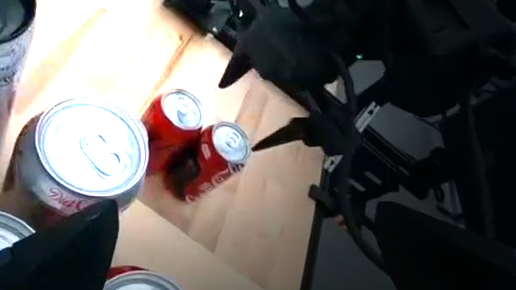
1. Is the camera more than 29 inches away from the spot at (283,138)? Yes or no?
No
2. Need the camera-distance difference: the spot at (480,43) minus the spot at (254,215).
Estimated -12.6 inches.
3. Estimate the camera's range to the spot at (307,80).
Close to 12.3 inches.
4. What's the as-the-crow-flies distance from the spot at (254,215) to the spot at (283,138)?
Estimated: 9.0 inches.
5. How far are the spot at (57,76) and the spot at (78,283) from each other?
About 18.4 inches apart.
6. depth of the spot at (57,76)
That's 18.5 inches.
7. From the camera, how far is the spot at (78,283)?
Approximately 3.1 inches.
